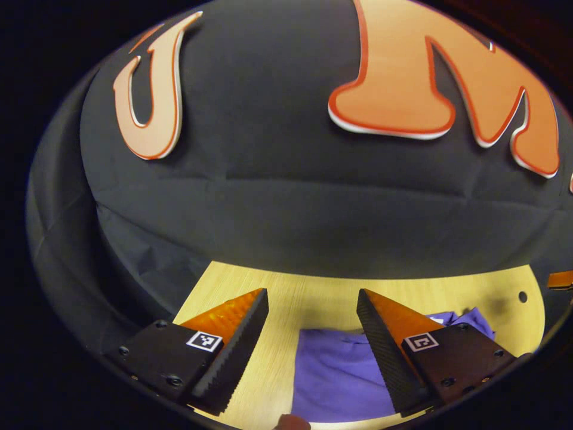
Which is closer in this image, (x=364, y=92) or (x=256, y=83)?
(x=364, y=92)

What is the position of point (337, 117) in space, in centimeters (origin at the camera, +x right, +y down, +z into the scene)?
(5.0, -11.7, 17.2)

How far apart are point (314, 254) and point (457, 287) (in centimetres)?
43.9

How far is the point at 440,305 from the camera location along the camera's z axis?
31.8cm

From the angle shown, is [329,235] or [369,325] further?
[329,235]

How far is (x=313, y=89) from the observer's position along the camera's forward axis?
16.5 cm

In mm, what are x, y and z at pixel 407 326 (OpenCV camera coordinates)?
(65, 71, 73)

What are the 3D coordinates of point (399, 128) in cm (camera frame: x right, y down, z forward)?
(11.7, -10.7, 15.9)

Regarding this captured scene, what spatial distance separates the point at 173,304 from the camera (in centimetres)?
60.6

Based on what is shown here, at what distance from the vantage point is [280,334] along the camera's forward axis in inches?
13.66

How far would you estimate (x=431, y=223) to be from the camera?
0.808 ft

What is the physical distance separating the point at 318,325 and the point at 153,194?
0.488m

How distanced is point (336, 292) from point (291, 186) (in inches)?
12.17

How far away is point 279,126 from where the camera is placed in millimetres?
209

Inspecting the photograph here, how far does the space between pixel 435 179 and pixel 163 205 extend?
0.501m

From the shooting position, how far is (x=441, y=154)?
0.171 meters

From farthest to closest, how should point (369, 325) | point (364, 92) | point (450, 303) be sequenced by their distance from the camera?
point (450, 303) > point (364, 92) > point (369, 325)

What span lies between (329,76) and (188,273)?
724 mm

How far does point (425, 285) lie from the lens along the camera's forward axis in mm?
367

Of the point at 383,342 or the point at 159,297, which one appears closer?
the point at 383,342

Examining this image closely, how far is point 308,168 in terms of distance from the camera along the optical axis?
0.241 metres

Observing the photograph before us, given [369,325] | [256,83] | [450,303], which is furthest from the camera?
[450,303]

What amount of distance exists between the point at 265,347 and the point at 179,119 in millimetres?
504
